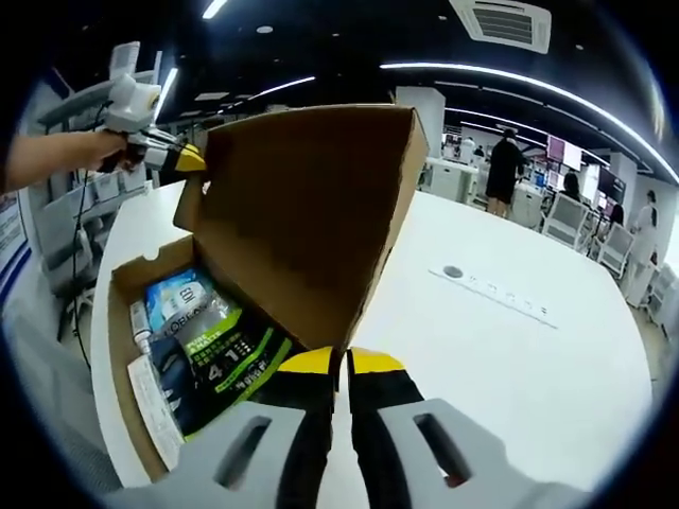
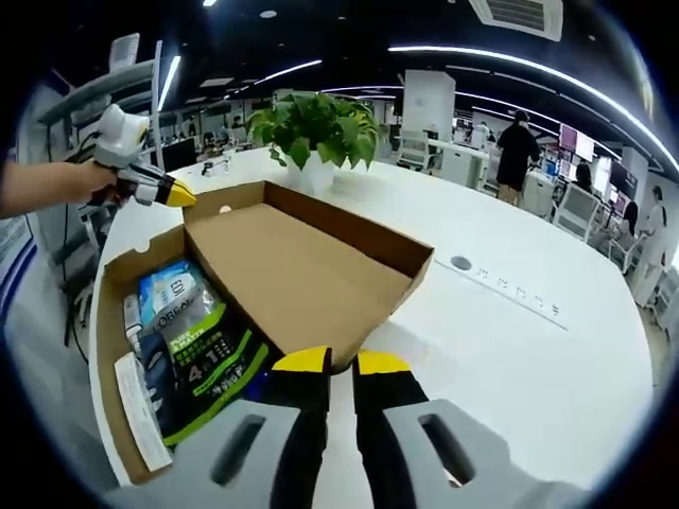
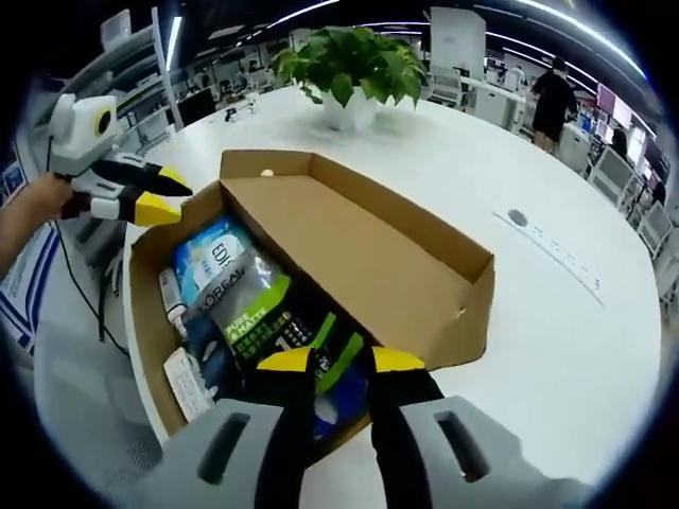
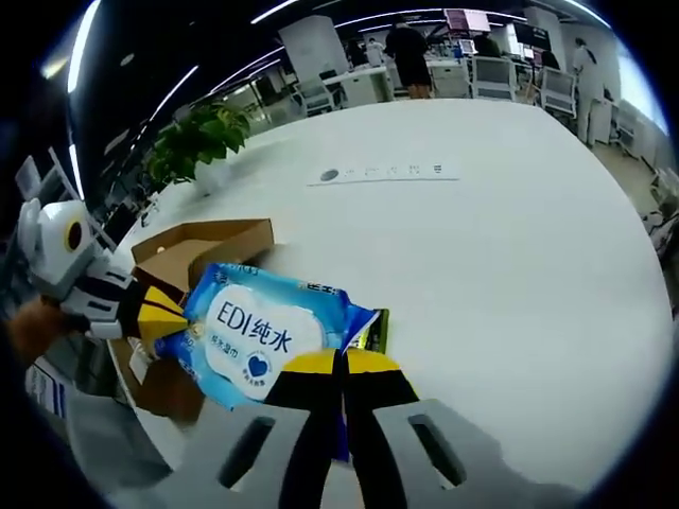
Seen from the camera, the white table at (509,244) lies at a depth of 21.2 cm.
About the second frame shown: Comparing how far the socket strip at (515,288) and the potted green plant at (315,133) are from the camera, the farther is the potted green plant.
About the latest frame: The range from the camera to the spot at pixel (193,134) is 47.6 cm.
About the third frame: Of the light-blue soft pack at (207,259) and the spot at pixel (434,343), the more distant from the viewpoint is the light-blue soft pack at (207,259).
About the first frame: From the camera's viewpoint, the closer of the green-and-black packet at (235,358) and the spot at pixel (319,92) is the green-and-black packet at (235,358).
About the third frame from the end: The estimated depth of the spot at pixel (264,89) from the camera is 509.7 cm.
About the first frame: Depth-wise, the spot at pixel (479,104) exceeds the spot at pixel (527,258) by 359.8 cm.
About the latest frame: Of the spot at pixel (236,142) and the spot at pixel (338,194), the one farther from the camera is the spot at pixel (236,142).
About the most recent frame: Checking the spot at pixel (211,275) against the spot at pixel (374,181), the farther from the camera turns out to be the spot at pixel (374,181).
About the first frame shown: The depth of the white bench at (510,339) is 23.7 cm.
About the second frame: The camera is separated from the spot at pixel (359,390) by 7.2 cm.
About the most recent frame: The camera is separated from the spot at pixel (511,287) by 18.1 cm.
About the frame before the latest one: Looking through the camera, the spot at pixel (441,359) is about 9.9 cm away.
